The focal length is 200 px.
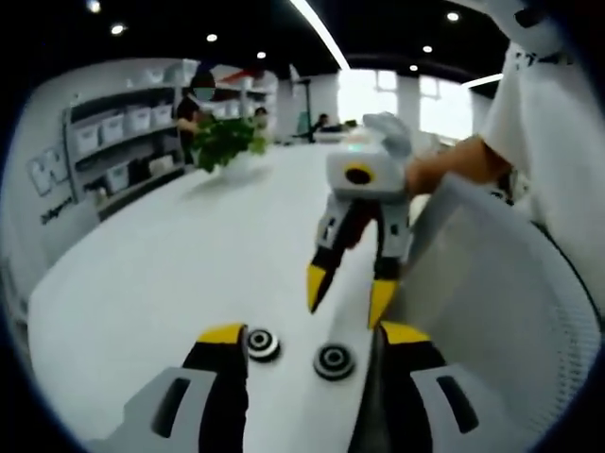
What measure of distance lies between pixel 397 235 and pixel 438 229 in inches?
3.96

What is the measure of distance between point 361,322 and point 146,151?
2877 mm

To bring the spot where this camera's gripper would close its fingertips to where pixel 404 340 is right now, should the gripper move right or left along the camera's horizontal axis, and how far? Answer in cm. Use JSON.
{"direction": "right", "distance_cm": 4.3}

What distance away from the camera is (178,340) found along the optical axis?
0.206m

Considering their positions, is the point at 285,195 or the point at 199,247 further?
the point at 285,195

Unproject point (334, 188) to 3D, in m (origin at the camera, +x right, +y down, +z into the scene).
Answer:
(0.026, -0.043, 0.195)

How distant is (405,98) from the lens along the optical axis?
11.695ft

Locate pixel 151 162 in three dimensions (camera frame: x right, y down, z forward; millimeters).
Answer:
(-1783, -790, 1680)

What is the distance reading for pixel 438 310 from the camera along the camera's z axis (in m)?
0.174

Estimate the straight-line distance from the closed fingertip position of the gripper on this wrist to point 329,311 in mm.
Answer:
149

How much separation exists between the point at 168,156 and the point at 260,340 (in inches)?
103.54

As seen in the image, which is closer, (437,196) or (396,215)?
(396,215)

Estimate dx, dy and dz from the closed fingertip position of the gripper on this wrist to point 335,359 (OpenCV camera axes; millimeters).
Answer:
(25, 75, 64)

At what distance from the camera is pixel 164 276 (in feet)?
1.048

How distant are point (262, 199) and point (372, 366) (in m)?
0.543

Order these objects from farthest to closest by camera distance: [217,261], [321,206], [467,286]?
[321,206] > [217,261] > [467,286]

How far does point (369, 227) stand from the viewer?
1.416 feet

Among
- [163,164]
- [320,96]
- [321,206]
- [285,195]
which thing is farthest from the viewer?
[320,96]

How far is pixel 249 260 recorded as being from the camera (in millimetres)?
356

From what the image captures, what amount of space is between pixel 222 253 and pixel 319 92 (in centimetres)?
520.0

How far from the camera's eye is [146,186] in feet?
6.019

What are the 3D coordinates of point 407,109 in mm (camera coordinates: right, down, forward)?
(2347, -2872, 3664)

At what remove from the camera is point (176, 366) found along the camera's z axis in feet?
0.559

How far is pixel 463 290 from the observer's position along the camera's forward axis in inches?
5.89

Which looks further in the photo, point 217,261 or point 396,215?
point 217,261

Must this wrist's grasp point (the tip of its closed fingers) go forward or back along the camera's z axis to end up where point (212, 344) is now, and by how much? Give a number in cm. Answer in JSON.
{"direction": "back", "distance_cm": 3.6}

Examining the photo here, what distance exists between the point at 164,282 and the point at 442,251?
45.7 centimetres
